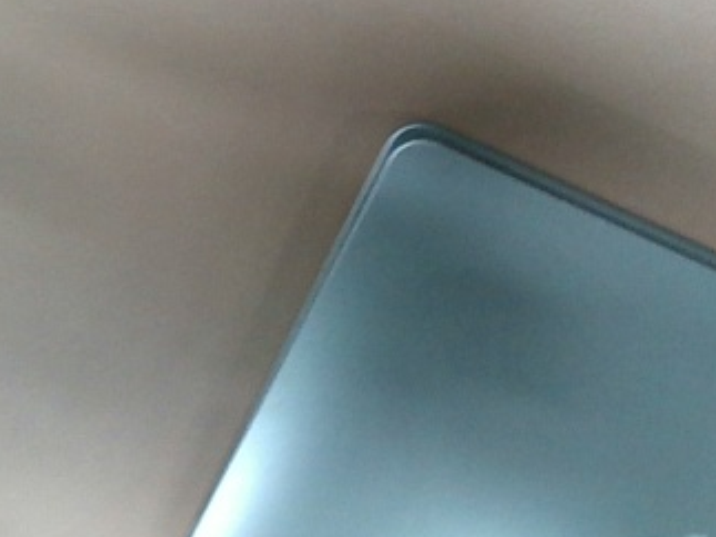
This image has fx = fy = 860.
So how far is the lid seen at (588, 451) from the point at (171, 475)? Around 5.8 inches.
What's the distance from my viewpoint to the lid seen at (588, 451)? It's roughly 11.6 inches from the lens.
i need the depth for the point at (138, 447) It's 12.0 inches away.
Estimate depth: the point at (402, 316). Approximately 10.7 inches.
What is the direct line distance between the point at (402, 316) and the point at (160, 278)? Approximately 3.1 inches.
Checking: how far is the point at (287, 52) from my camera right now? 9.3 inches, roughly.
